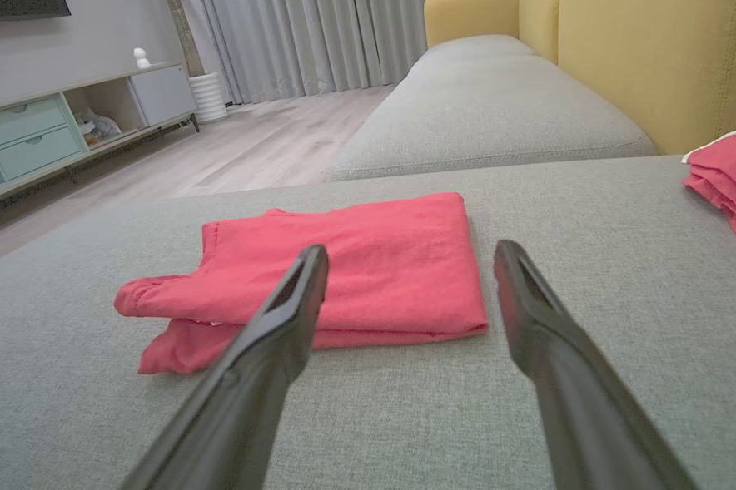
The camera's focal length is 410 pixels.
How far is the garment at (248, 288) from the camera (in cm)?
25.1
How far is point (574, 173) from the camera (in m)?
0.424
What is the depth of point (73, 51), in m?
2.411
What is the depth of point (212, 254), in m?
0.332
